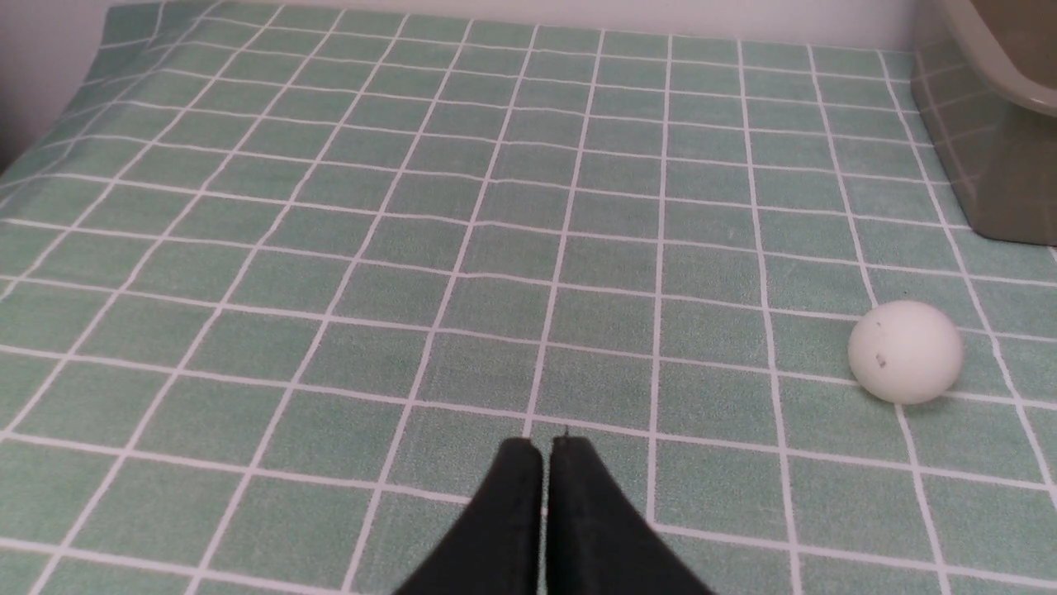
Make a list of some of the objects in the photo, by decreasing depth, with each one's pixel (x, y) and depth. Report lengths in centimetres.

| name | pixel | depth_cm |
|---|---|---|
| brown plastic bin | [984, 78] | 31.0 |
| white ball | [900, 352] | 28.2 |

